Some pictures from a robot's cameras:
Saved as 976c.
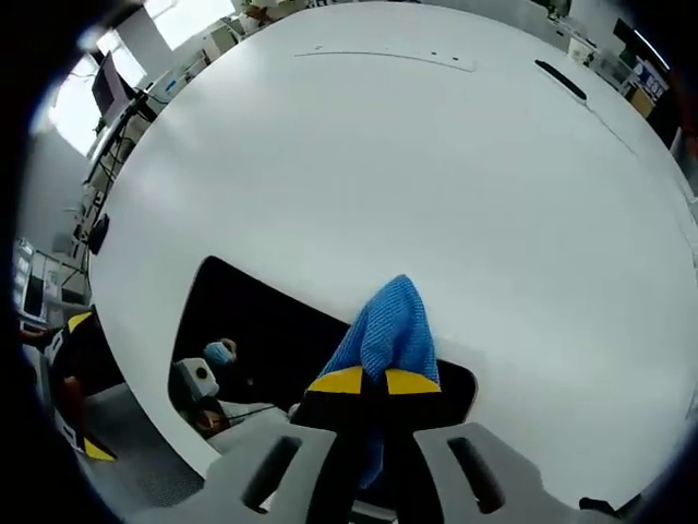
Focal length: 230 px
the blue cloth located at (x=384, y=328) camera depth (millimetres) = 105
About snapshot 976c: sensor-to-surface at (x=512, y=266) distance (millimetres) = 137
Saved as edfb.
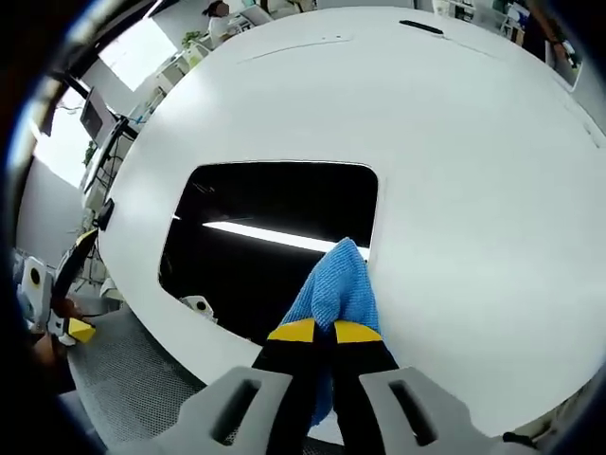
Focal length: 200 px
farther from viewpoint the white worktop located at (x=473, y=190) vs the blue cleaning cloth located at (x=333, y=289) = white worktop
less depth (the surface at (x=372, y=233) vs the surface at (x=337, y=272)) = surface at (x=337, y=272)
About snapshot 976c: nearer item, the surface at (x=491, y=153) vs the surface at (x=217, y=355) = surface at (x=217, y=355)
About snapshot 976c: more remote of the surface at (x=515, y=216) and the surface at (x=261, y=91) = surface at (x=261, y=91)
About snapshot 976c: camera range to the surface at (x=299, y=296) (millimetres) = 149
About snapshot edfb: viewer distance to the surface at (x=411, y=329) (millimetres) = 114
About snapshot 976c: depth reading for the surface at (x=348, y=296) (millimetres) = 146
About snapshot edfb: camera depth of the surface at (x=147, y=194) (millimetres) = 255
